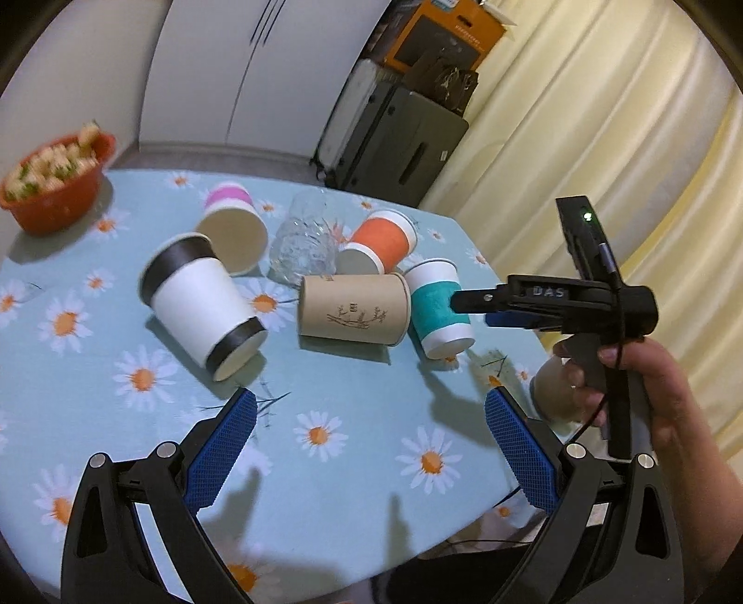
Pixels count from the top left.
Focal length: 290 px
Q1. Which direction should the black-banded white cup at (200, 307) be pushed, toward the camera or away from the camera, so it ends up the same distance from the lens as the teal-banded cup at (439, 309)?
A: away from the camera B: toward the camera
A1. A

Q2. Would turning the camera left swing it toward or away from the black-banded white cup at (200, 307)?
A: away from B: toward
A2. B

Q3. When pixel columns are numbered from the left, which object has the smaller column index, the orange-banded cup at (383, 244) or the pink-banded cup at (232, 223)?
A: the pink-banded cup B: the orange-banded cup
A3. A

Q4. If this image were mirrored top-to-bottom, would the black-banded white cup at (200, 307) then be to the right or left of the plain brown cup at (355, 309)?
A: left B: right
A4. A

Q5. Which object has less sideways clearance from the picture's right border, the pink-banded cup at (232, 223) or the teal-banded cup at (439, 309)?
A: the teal-banded cup B: the pink-banded cup
A5. A

